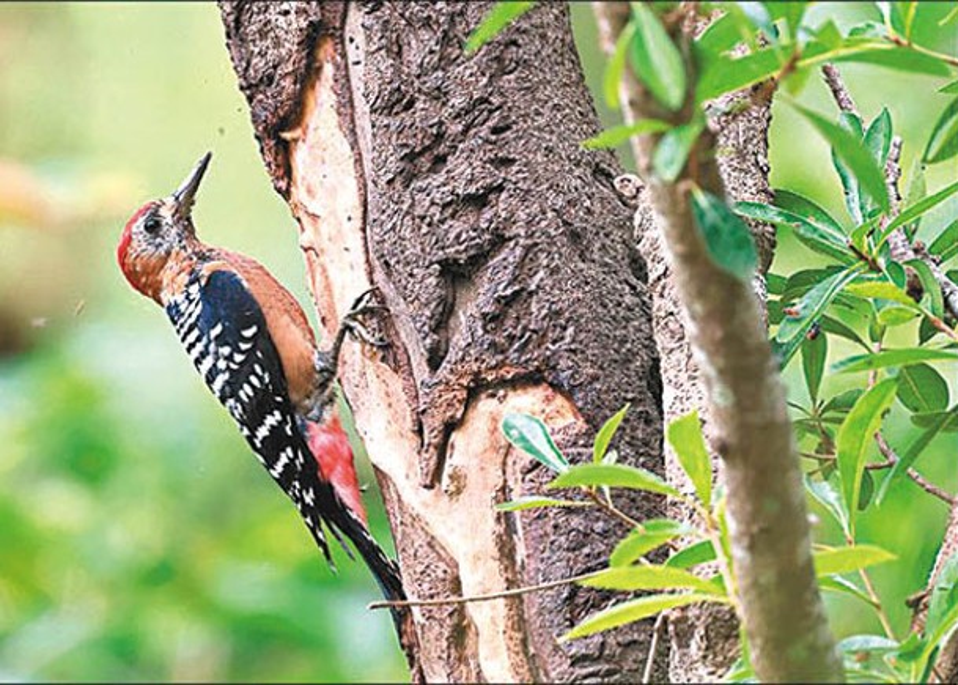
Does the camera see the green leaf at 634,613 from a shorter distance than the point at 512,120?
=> yes
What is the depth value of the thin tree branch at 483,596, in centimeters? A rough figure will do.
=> ~90 cm
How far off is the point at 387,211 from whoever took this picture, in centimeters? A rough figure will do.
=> ~101 cm
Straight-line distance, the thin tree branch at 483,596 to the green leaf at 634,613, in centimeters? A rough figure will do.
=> ~12 cm
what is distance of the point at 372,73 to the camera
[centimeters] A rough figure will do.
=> ~103 cm
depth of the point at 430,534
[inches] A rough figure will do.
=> ~38 in
